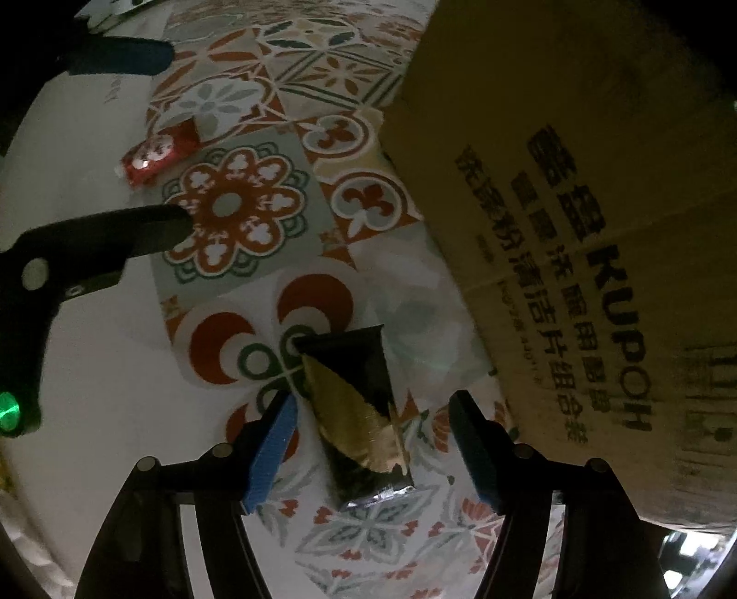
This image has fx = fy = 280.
(1) How far off is the cardboard box at column 576, row 184 from whoever took this picture?
(1) 12.5 cm
(2) 5.7 cm
(3) 2.6 cm
Solution: (2)
(2) What distance is the gold leaf at column 354, row 414 from the camera at?
(1) 6.6 cm
(2) 11.7 cm
(3) 2.1 cm
(4) 3.8 cm
Solution: (2)
(3) farther from camera: point column 390, row 182 than point column 189, row 209?
(1) No
(2) Yes
Solution: (2)
